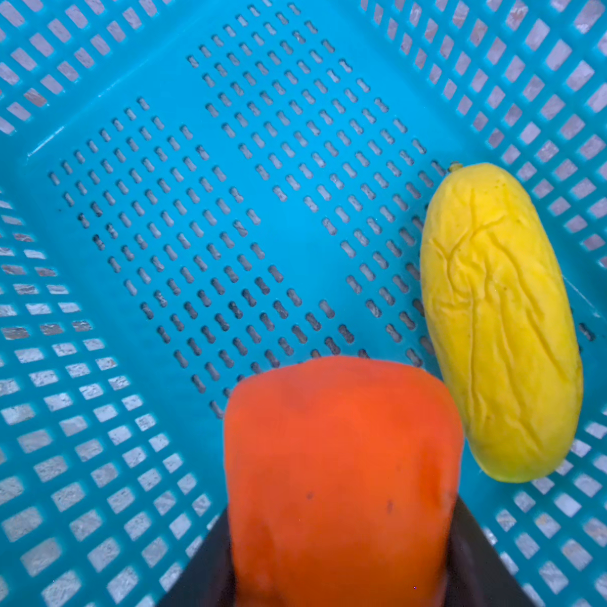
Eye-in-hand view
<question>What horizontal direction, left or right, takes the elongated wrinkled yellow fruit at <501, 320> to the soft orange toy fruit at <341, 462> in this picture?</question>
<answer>left</answer>
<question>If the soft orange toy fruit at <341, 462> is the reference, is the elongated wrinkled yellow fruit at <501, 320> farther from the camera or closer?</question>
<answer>farther</answer>
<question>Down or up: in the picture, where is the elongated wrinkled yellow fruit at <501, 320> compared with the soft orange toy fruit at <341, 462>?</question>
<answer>up</answer>
